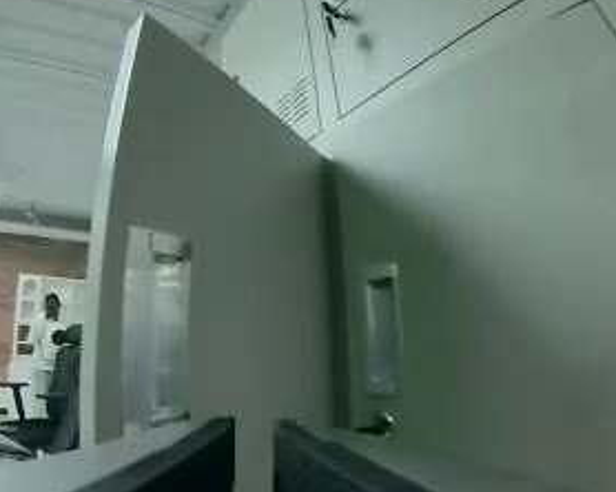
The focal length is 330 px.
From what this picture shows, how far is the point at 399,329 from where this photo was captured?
27.1 cm

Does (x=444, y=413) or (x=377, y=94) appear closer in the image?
(x=444, y=413)

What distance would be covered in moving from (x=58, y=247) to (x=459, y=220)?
197.96 inches

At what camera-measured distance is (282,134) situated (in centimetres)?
30.4

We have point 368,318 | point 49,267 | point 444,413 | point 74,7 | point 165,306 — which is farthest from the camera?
point 49,267

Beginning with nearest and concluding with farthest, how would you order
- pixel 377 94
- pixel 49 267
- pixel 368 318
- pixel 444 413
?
1. pixel 444 413
2. pixel 368 318
3. pixel 377 94
4. pixel 49 267

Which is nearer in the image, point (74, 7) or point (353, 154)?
point (353, 154)

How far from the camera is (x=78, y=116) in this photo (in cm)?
228.7

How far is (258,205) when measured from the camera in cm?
24.9

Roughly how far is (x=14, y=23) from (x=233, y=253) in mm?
2391

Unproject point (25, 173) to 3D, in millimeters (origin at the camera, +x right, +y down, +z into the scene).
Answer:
(-3101, -835, 2876)

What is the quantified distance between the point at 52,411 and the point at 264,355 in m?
2.61

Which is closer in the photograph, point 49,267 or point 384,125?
point 384,125

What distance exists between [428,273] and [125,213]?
220 millimetres

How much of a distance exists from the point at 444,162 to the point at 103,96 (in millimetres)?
2743

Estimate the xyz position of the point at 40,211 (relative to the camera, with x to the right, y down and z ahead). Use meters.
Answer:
(-3.550, -0.485, 3.610)

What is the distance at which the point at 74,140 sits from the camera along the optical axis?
8.453ft

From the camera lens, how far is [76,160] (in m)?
2.88

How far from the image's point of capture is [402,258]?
0.928ft

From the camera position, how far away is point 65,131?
7.955 feet

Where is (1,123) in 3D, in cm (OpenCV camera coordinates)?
(-259.9, -110.5, 206.2)

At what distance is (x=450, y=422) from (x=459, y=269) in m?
0.11

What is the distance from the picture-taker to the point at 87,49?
1694 millimetres
